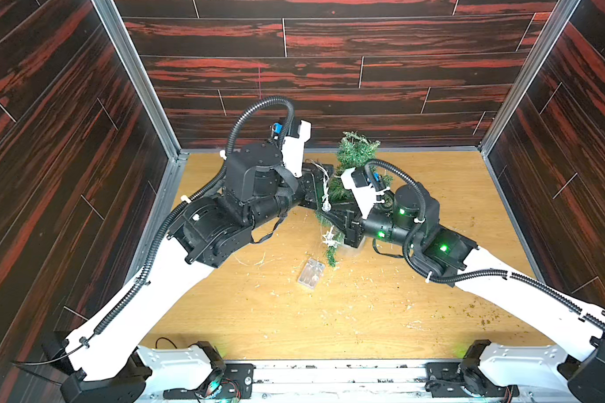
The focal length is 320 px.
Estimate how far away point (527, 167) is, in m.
1.014
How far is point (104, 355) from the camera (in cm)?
37.8
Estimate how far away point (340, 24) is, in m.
0.877
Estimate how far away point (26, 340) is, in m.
0.625
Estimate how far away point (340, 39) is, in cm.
90.9
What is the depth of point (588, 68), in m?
0.783
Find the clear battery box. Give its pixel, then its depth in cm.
(311, 272), 91.2 cm
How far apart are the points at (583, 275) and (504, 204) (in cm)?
35.0
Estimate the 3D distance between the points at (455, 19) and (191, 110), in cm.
85.8
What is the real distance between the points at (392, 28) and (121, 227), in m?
0.949
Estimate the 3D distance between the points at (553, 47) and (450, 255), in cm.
77.9
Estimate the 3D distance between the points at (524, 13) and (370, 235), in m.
0.764
